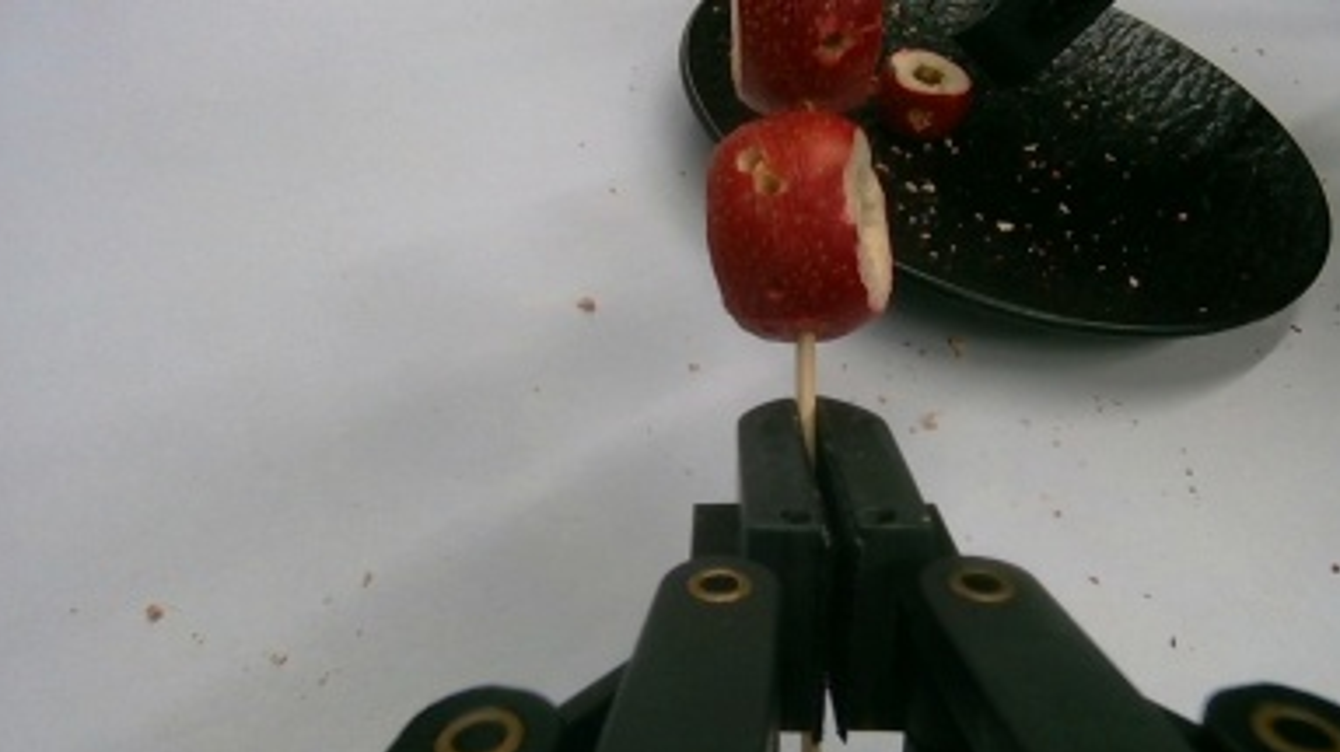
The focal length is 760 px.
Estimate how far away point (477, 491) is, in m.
0.156
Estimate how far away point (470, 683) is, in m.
0.133
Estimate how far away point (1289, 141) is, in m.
0.255
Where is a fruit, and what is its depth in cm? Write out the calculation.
Pixel: (795, 218)
Endpoints: (781, 113), (811, 335)
Apparent size = √((811 − 781)² + (335 − 113)²) = 224 px
Actual size ≈ 2.6 cm
Distance = focal length × actual size / apparent size = 760 × 2.6 / 224 = 8.8 cm
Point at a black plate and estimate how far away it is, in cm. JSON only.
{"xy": [1117, 211], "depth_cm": 23.6}
